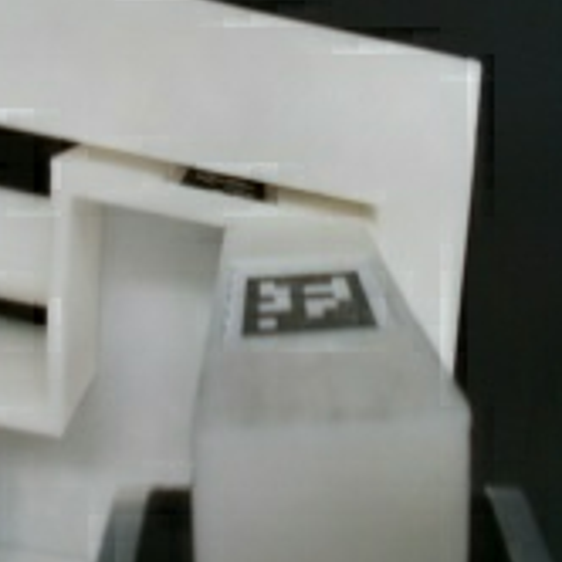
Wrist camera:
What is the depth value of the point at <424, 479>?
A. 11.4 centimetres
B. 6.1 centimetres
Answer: B.
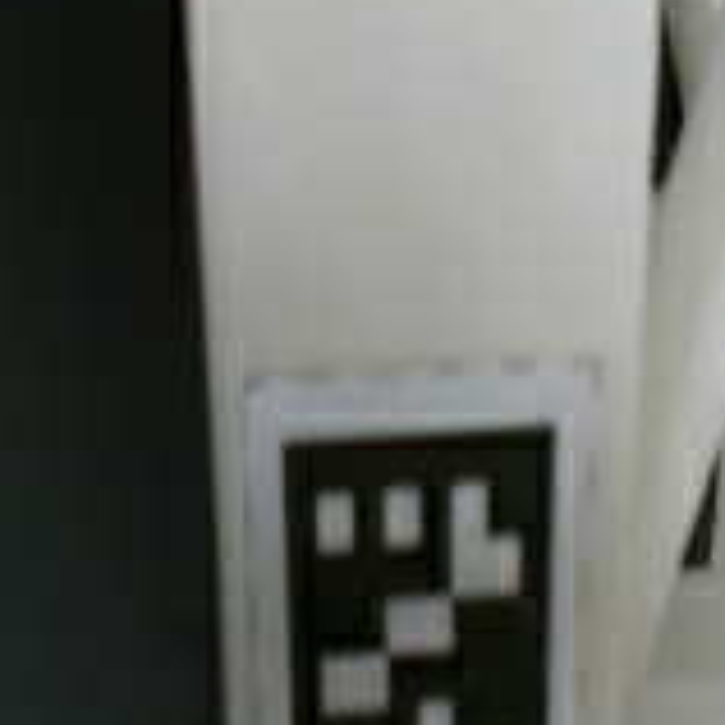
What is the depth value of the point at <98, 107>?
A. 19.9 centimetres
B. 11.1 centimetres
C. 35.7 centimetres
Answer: A.
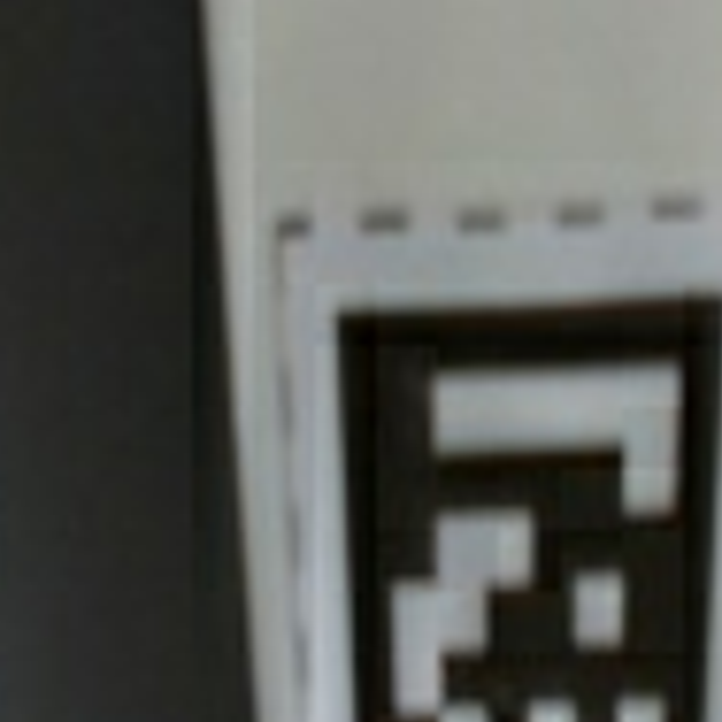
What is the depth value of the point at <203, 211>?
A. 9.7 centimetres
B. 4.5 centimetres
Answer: A.
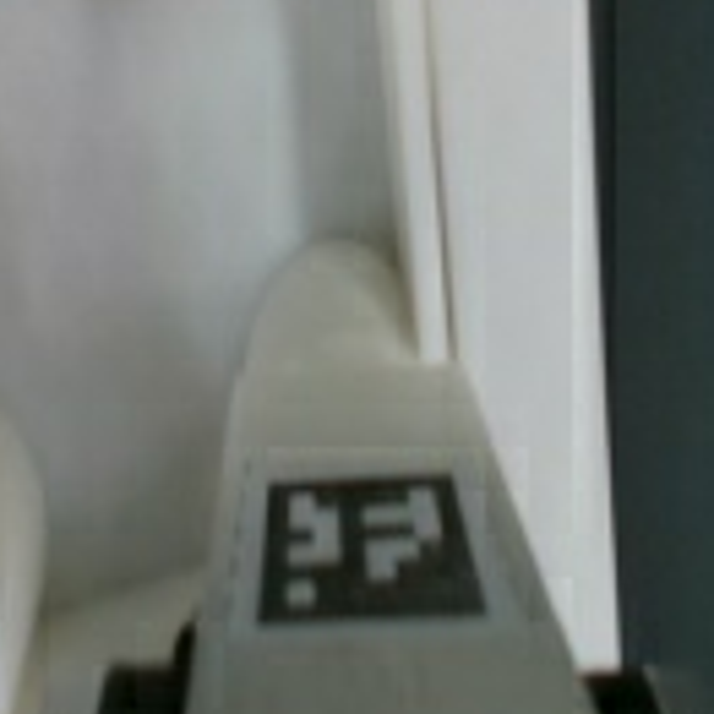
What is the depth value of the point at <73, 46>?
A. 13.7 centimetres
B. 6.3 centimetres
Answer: A.
